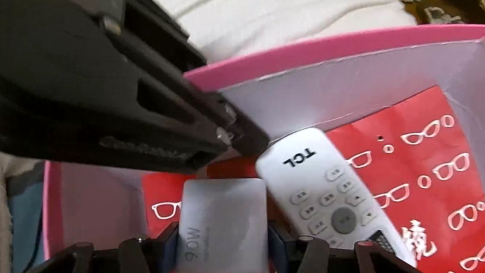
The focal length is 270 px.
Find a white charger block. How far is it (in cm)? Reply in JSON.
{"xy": [223, 236], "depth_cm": 12.8}
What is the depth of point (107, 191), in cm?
15.9
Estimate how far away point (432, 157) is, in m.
0.171
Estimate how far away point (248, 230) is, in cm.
12.8
